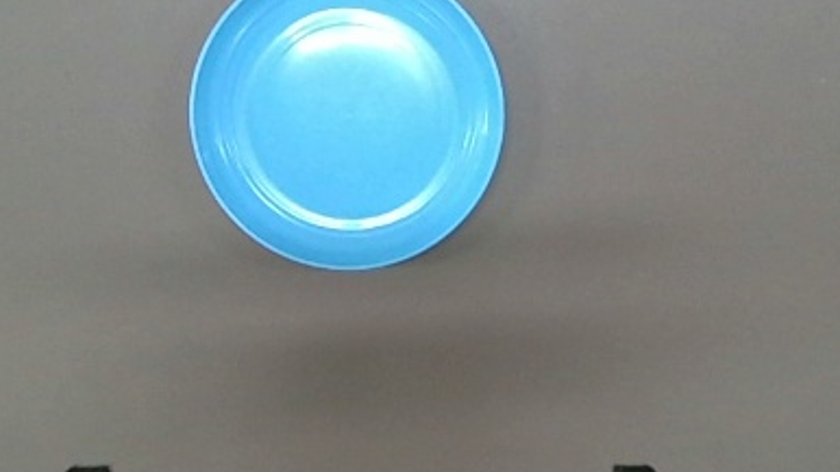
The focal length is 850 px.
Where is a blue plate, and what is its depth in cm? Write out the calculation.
Position in the image: (347, 114)
Edges: (188, 114), (505, 114)
Size in the image = 505 - 188 = 317 px
True size ≈ 20.0 cm
Depth = focal length * true size / size in the image = 850 * 20.0 / 317 = 53.6 cm
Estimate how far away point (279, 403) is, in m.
0.577
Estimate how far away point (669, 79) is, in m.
0.551
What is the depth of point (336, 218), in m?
0.554
